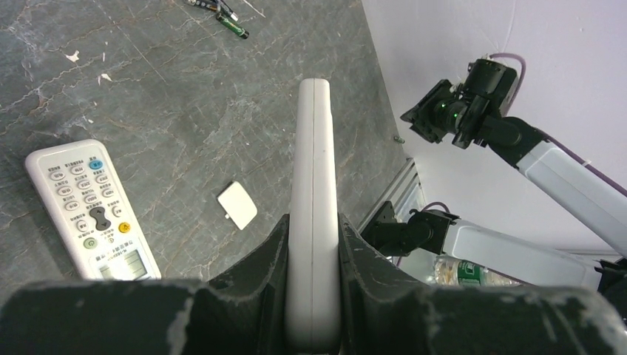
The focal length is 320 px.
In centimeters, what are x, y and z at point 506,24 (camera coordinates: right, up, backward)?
(36.7, 30.1, -61.7)

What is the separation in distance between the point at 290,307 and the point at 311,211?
32mm

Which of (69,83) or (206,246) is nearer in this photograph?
(69,83)

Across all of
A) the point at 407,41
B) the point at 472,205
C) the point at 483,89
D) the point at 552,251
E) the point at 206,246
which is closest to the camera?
the point at 206,246

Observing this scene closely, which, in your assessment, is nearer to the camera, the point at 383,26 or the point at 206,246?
the point at 206,246

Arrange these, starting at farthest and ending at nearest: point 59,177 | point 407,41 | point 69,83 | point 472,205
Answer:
point 472,205 → point 407,41 → point 69,83 → point 59,177

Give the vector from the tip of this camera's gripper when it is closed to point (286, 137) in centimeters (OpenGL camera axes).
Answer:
(-4.3, 7.7, -30.3)

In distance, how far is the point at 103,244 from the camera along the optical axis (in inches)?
9.40

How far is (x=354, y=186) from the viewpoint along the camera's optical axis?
1.929ft

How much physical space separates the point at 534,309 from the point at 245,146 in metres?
0.38

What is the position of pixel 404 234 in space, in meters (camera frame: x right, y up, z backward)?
(0.148, -0.096, -0.552)

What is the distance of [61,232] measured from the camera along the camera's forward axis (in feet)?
0.73

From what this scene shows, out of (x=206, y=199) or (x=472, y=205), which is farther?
(x=472, y=205)

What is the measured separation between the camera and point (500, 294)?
3.3 centimetres

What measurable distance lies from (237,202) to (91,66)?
18.6cm

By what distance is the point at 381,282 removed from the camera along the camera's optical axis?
0.237 ft

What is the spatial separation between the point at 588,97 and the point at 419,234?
432 mm

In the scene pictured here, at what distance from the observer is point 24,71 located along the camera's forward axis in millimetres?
229

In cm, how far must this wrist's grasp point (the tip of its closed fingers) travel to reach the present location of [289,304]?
6.1

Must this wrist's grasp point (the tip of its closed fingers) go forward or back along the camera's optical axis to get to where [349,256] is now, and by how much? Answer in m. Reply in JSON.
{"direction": "back", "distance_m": 0.056}

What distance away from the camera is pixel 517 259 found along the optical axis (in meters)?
0.46

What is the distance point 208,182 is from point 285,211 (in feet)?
0.40

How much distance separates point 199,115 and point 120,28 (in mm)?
102

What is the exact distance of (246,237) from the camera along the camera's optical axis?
377mm

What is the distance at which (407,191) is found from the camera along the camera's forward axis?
2.578 feet

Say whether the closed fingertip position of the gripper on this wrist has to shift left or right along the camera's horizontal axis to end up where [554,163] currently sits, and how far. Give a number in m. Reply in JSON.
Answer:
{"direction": "right", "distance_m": 0.323}

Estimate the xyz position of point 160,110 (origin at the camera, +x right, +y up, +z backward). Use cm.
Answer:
(-15.3, 6.6, -30.7)
